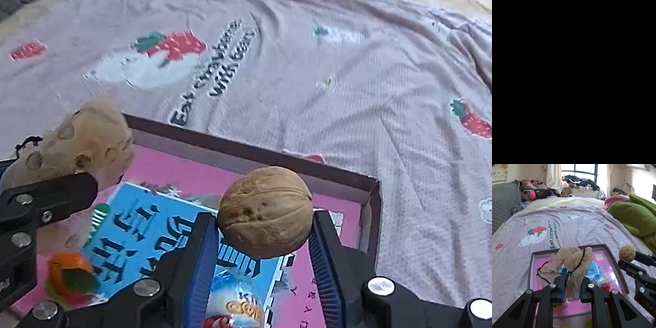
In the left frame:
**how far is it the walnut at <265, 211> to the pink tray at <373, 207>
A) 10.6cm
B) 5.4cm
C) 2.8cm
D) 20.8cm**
D)

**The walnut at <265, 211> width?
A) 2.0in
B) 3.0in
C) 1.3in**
C)

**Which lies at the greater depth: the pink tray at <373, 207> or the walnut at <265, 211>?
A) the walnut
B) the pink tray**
B)

